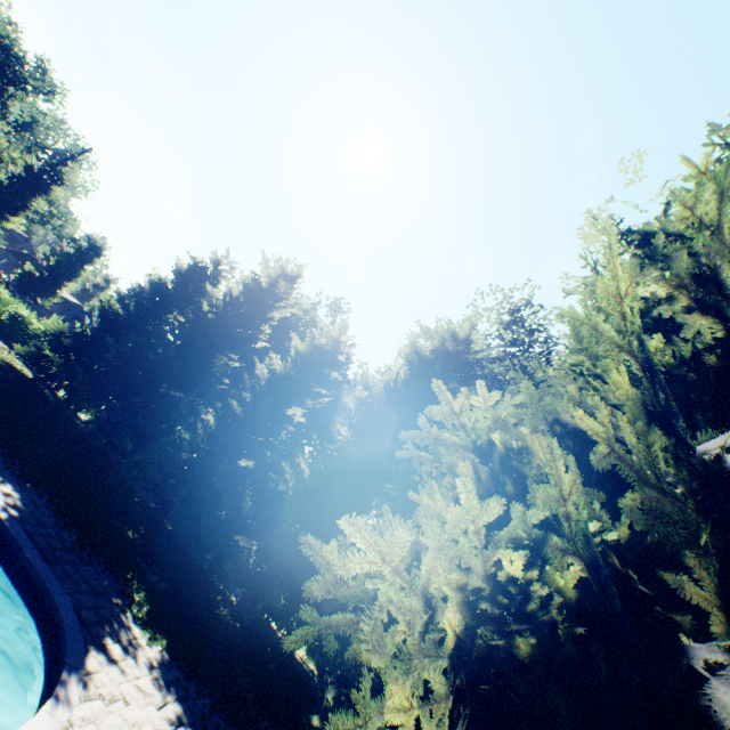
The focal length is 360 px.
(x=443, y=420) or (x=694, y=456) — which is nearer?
(x=694, y=456)

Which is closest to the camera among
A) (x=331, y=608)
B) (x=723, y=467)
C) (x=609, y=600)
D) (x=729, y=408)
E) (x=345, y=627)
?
(x=609, y=600)

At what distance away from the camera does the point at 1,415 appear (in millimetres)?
10898

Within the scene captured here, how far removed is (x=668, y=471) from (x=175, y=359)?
17845 millimetres

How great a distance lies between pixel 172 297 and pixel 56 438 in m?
9.86

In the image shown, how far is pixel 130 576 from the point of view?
348 inches

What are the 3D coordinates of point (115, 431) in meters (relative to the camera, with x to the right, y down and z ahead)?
(-10.89, 2.92, 15.95)

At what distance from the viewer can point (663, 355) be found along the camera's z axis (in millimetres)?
7348

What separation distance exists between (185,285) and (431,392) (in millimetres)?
15533

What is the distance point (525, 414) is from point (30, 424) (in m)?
15.1

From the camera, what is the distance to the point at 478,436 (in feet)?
19.6

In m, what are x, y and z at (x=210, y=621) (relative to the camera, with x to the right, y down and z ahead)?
(-4.32, 7.16, 10.20)

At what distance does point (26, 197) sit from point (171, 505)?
4740cm

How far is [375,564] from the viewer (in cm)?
313

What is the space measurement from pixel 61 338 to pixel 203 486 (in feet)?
35.9

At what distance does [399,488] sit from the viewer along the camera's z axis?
11438 millimetres

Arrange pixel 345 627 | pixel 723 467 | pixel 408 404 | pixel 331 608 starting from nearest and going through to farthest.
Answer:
pixel 723 467, pixel 345 627, pixel 331 608, pixel 408 404

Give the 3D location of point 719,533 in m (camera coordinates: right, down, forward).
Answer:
(3.78, 1.80, 3.90)

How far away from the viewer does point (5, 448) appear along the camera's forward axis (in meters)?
9.27

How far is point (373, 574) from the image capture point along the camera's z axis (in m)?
4.93

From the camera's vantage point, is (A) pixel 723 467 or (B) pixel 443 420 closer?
(A) pixel 723 467

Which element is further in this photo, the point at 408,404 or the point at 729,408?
the point at 408,404

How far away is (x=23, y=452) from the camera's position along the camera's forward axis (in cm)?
991
